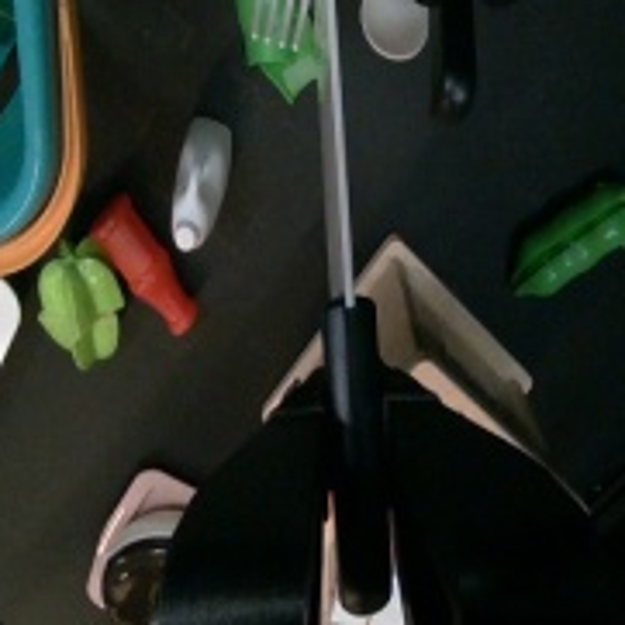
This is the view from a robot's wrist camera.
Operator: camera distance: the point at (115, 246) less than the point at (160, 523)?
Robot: yes
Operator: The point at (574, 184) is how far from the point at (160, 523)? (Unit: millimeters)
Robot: 363
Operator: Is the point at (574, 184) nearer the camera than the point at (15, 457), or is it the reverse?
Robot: point at (574, 184)
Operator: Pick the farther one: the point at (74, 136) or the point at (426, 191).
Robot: point at (426, 191)
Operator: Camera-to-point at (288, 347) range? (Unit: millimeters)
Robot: 402
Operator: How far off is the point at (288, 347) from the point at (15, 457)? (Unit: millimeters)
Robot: 235
